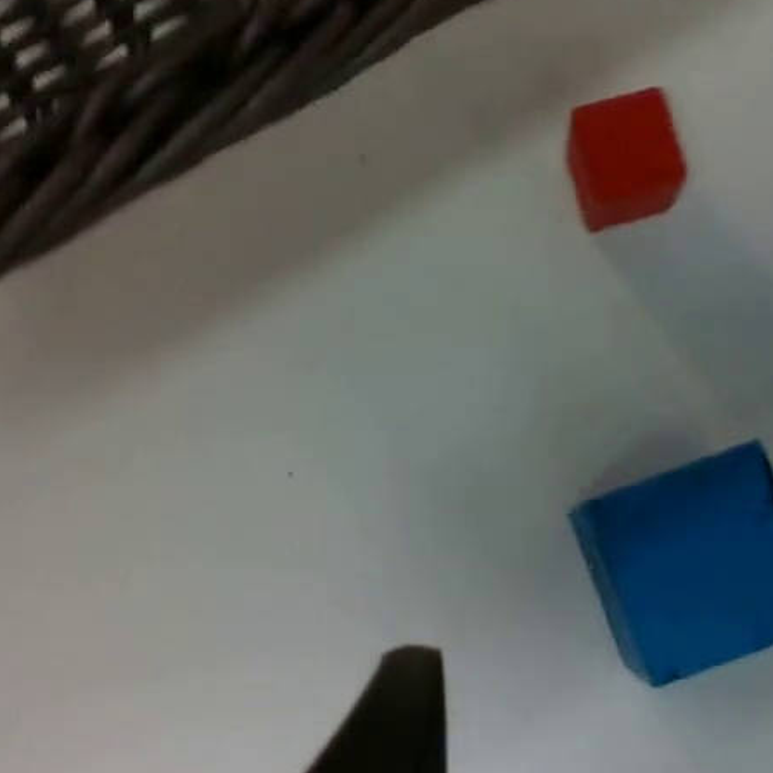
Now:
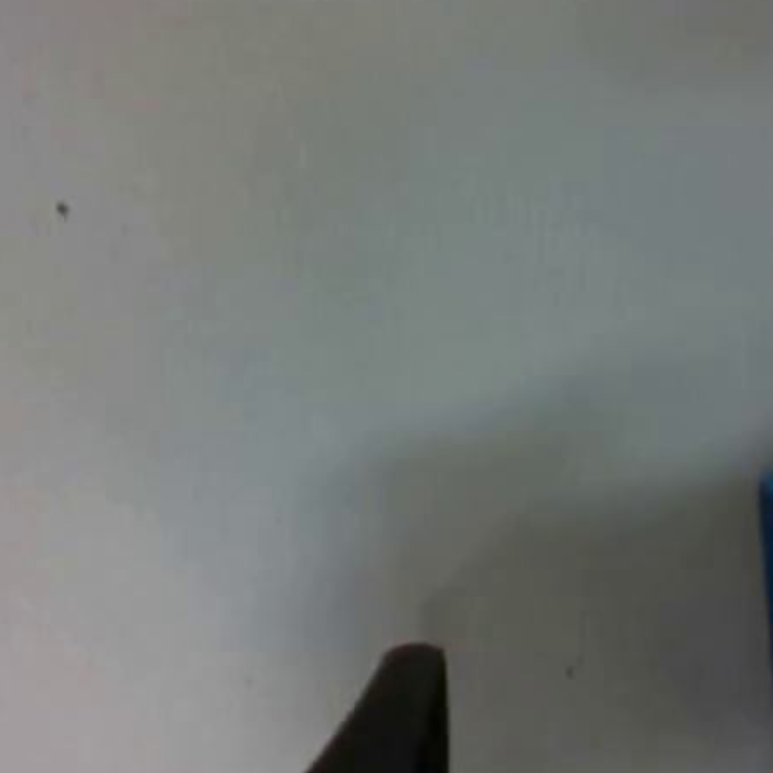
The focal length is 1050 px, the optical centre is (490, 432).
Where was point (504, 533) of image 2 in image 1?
[486, 542]
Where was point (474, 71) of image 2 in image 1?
[438, 378]
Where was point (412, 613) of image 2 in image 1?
[457, 582]
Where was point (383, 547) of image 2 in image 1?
[440, 558]
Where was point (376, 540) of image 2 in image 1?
[437, 555]
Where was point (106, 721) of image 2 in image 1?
[345, 654]
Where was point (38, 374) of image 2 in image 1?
[300, 519]
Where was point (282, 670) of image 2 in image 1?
[411, 616]
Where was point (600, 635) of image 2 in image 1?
[533, 575]
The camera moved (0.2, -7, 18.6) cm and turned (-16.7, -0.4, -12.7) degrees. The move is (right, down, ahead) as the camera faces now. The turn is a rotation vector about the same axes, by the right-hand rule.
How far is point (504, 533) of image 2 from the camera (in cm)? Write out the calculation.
In image 1: (486, 542)
Lens distortion: small
Without the rotation = (486, 542) rotated by (16.7, 0.4, 12.7) degrees = (503, 233)
Shift in y = 233 - 533 = -300 px
Pixels from centre = 233 - 432 = -199 px
Depth = (focal length * move down - pixels from centre * move ahead) / shift = (1050 * (-7) - (-199) * 18.6) / (-300) = (-7350 - (-3701.4)) / (-300) = -3648.6 / (-300) = 12.2 cm
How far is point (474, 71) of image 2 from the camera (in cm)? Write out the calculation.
In image 1: (438, 378)
Lens distortion: small
Without the rotation = (438, 378) rotated by (16.7, 0.4, 12.7) degrees = (492, 50)
Shift in y = 50 - 71 = -21 px
Pixels from centre = 50 - 432 = -382 px
Depth = (focal length * move down - pixels from centre * move ahead) / shift = (1050 * (-7) - (-382) * 18.6) / (-21) = (-7350 - (-7105.2)) / (-21) = -244.8 / (-21) = 11.7 cm
